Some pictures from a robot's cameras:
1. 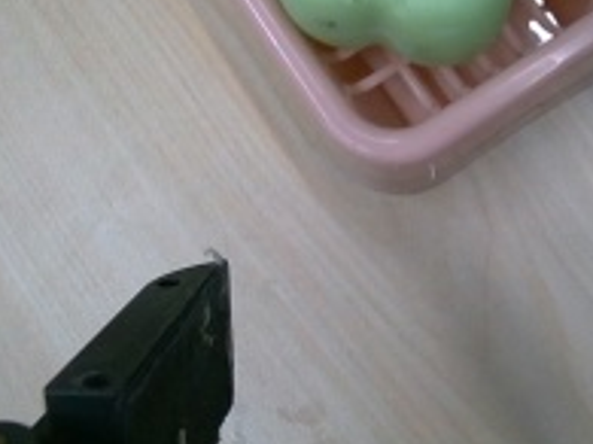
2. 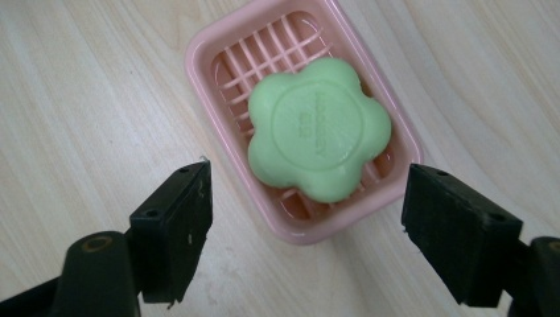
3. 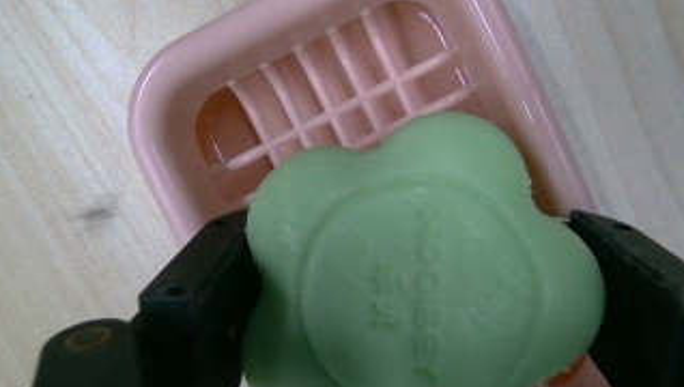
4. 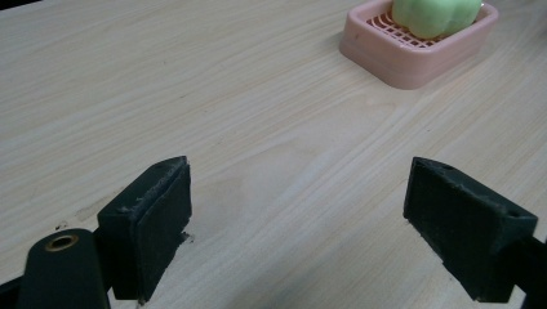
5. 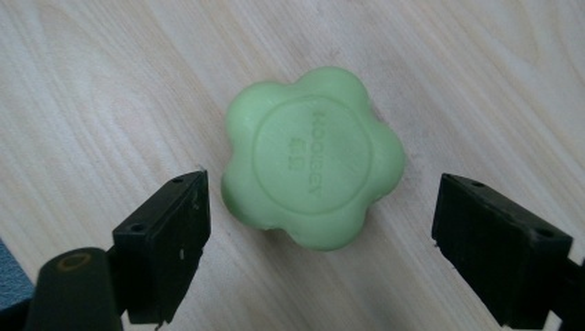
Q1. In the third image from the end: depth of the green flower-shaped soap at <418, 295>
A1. 7 centimetres

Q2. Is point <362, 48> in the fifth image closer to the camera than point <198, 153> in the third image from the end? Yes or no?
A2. no

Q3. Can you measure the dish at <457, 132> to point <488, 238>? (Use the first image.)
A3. 4 centimetres

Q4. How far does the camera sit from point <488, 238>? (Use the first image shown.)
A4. 17 centimetres

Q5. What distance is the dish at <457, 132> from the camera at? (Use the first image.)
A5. 14 centimetres

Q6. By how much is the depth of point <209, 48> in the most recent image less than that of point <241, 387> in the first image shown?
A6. 5 centimetres

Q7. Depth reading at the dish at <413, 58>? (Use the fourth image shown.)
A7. 21 centimetres

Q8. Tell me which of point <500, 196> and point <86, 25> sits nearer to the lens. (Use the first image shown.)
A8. point <500, 196>

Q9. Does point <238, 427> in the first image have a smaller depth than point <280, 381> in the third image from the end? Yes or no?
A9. no

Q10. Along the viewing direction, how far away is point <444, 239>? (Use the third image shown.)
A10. 7 centimetres

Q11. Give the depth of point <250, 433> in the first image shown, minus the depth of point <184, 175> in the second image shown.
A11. 9 centimetres

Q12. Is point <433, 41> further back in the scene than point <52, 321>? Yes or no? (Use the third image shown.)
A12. no

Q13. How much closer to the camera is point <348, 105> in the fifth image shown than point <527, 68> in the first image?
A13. 4 centimetres

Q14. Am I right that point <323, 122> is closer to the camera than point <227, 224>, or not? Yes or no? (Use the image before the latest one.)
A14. no

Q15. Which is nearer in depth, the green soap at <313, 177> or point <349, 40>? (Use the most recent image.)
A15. the green soap at <313, 177>

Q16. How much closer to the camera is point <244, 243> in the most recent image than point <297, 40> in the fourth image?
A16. 14 centimetres

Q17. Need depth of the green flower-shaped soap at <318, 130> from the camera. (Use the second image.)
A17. 12 centimetres

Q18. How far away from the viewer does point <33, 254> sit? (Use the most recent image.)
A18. 13 centimetres

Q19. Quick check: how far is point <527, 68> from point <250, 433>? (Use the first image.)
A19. 12 centimetres

